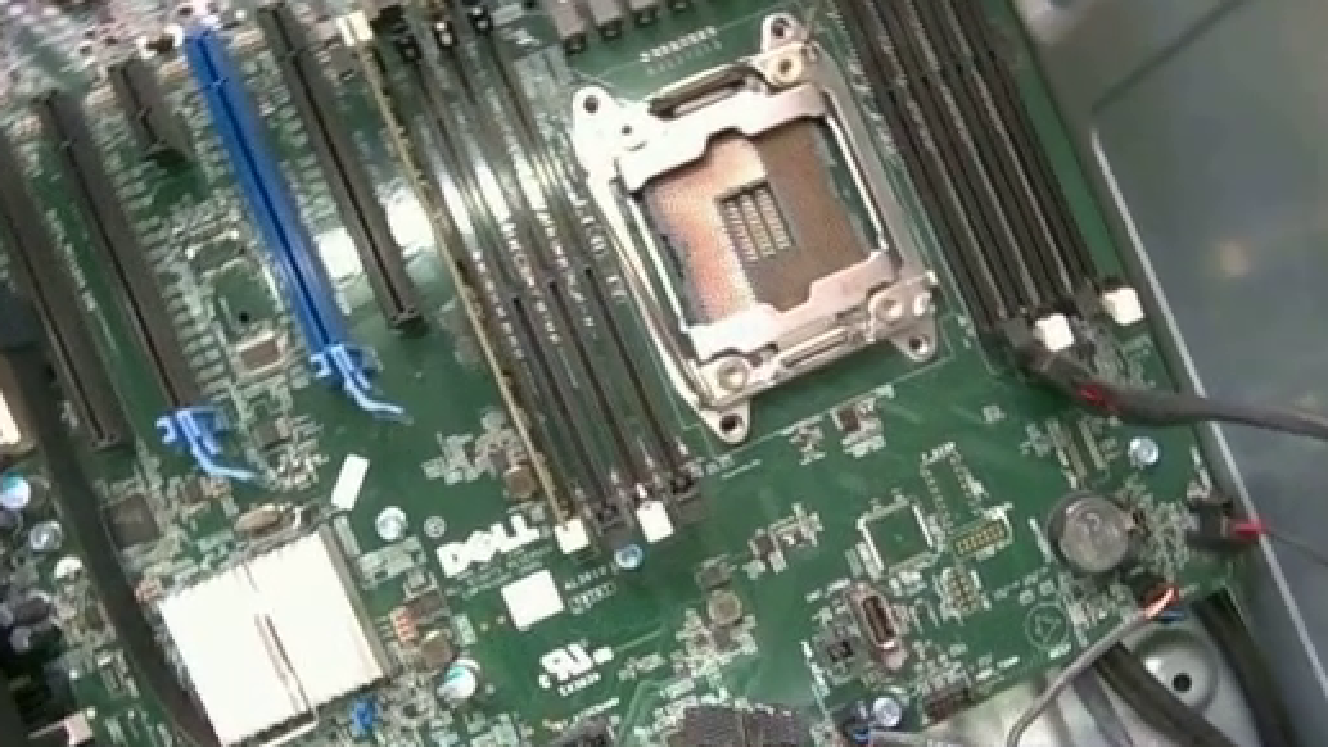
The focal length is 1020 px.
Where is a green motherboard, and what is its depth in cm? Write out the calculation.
Location: (509, 435)
Opposite edges: (96, 489), (1055, 113)
Size in the image = sqrt((1055 - 96)^2 + (489 - 113)^2) = 1030 px
True size ≈ 27.9 cm
Distance from the camera = focal length * true size / size in the image = 1020 * 27.9 / 1030 = 27.6 cm
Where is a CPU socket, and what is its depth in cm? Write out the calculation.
Location: (756, 222)
Opposite edges: (691, 78), (817, 367)
Size in the image = sqrt((817 - 691)^2 + (367 - 78)^2) = 315 px
True size ≈ 8.5 cm
Distance from the camera = focal length * true size / size in the image = 1020 * 8.5 / 315 = 27.5 cm
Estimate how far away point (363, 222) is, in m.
0.263
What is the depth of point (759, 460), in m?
0.274
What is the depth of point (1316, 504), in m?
0.249
